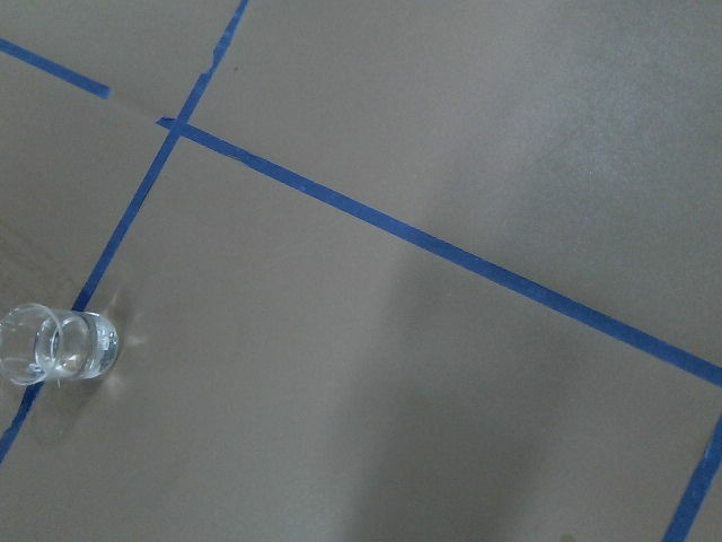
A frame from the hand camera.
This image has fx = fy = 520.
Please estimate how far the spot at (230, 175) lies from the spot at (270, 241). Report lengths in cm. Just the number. 5.8
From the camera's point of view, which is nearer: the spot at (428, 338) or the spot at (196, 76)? spot at (428, 338)
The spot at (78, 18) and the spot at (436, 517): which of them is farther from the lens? spot at (78, 18)
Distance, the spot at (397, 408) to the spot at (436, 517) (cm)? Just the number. 6.6
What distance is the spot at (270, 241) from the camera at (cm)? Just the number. 35.8
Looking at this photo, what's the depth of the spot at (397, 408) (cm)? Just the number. 32.2
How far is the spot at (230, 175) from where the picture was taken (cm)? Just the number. 37.2
